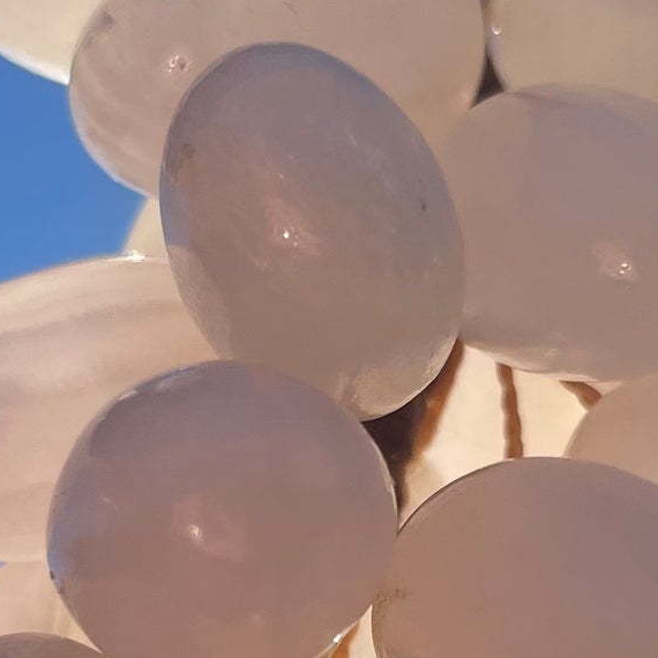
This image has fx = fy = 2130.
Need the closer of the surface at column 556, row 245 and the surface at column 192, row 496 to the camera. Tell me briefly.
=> The surface at column 192, row 496, it seems.
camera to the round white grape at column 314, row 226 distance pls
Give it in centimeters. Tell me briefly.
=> Roughly 11.4 cm.
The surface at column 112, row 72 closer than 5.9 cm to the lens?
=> No
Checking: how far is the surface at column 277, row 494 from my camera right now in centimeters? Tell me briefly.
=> About 10.8 cm from the camera.
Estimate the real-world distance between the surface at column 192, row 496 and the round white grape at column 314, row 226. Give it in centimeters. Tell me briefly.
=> About 1.8 cm, straight-line.
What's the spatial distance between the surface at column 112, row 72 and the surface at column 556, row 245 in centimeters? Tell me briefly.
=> Best guess: 3.2 cm.
